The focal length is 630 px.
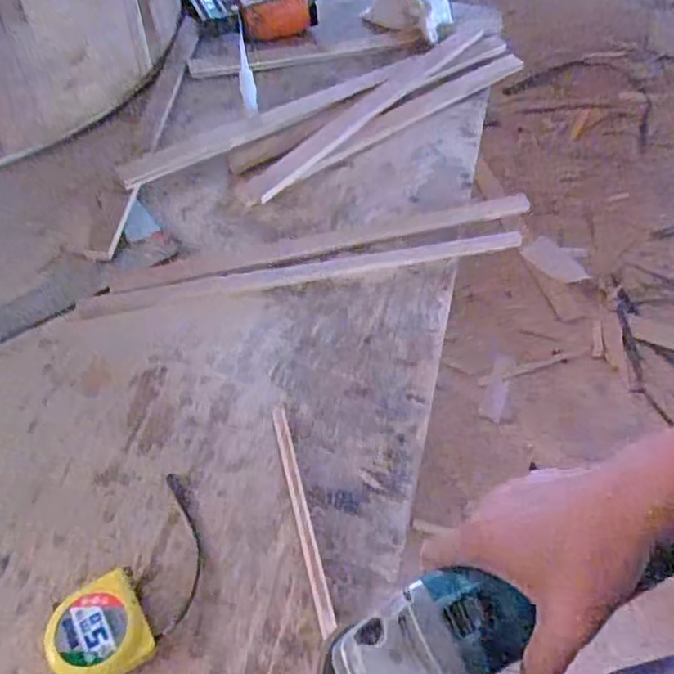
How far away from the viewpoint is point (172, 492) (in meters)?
0.542

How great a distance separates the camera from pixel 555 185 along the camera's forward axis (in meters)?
2.190

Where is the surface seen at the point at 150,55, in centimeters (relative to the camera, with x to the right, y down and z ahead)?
(-25.0, -37.8, 84.3)

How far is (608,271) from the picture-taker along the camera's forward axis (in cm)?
187.3

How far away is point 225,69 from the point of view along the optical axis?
885 millimetres

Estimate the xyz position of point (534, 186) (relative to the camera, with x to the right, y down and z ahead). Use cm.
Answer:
(67.5, -51.3, 214.5)

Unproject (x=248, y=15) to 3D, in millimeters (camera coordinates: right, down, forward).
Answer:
(-135, -488, 952)

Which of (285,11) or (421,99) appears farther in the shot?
(285,11)

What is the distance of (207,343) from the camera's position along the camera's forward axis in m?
0.628

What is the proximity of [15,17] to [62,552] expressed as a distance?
0.554 metres

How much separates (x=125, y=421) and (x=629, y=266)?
1711 millimetres

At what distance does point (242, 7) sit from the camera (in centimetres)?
93.8

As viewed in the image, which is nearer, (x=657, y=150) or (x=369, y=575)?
(x=369, y=575)

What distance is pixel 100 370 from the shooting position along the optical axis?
609 millimetres

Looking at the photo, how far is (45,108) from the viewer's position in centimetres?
75.8

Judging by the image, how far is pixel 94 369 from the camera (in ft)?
1.999

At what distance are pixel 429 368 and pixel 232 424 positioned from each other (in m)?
0.200

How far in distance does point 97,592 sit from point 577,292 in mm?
1647

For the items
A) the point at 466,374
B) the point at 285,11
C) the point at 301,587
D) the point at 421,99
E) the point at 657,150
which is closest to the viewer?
the point at 301,587

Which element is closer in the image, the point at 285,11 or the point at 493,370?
the point at 285,11

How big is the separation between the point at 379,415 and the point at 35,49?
56.3 cm

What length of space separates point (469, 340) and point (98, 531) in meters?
1.294

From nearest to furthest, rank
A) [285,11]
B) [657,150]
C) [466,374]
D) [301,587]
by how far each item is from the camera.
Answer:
[301,587] → [285,11] → [466,374] → [657,150]
